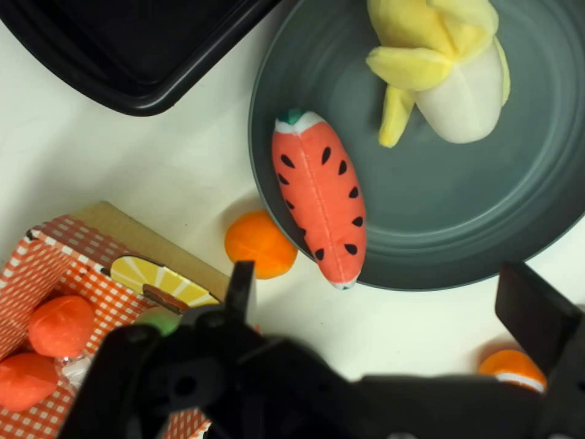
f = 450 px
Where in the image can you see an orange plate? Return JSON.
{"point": null}
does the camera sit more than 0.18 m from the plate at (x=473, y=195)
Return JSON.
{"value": true}
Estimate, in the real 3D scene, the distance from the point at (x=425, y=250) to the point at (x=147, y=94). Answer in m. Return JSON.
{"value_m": 0.24}
